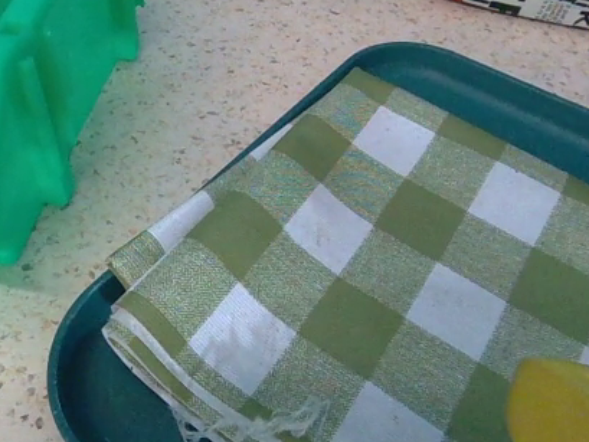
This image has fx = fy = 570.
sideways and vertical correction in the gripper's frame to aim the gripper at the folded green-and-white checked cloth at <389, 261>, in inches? 2.2 in right / 1.4 in down.
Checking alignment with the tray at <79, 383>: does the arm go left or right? Left.
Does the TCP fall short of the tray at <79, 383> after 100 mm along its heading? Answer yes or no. No.
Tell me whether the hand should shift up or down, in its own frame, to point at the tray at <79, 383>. Down.
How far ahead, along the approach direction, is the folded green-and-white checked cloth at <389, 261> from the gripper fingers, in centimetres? 8.8 cm.
